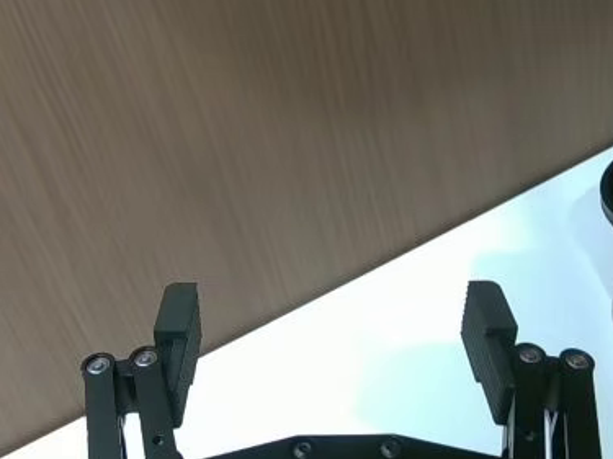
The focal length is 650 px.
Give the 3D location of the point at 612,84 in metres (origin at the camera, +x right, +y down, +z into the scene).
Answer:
(0.241, -0.115, 0.495)

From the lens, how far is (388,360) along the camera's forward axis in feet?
1.25

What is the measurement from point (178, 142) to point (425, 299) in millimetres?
183

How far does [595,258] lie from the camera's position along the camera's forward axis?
15.79 inches

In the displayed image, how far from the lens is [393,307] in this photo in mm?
417

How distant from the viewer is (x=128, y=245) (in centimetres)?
37.7

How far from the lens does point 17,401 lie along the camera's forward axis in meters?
0.39

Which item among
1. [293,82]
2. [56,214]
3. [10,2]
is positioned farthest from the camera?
[293,82]

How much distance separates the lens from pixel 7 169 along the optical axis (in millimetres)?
333

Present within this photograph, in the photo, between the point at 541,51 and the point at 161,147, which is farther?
the point at 541,51

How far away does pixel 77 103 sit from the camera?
335 mm

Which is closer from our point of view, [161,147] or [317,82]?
[161,147]

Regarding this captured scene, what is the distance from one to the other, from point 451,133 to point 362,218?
0.09 meters

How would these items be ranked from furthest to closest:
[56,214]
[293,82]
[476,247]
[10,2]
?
1. [476,247]
2. [293,82]
3. [56,214]
4. [10,2]

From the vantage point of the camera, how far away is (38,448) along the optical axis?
15.57 inches

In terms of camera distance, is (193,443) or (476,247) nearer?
(193,443)

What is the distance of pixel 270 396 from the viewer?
380mm

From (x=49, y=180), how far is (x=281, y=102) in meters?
0.14

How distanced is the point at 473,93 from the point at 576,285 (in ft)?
0.48

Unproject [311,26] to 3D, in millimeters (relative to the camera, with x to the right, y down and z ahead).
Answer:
(3, -121, 373)

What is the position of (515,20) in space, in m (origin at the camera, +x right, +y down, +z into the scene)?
(0.145, -0.145, 0.433)

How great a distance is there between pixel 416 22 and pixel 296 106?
96mm

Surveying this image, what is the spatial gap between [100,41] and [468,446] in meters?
0.27
